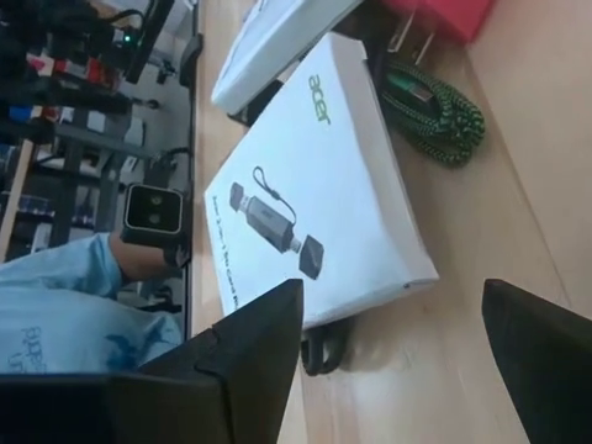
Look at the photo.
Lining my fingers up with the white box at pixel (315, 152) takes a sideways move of 2.4 centimeters to the left.
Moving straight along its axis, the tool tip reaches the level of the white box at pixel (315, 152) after 3.4 centimeters.
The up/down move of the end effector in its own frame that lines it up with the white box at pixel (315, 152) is 3.2 centimeters up.
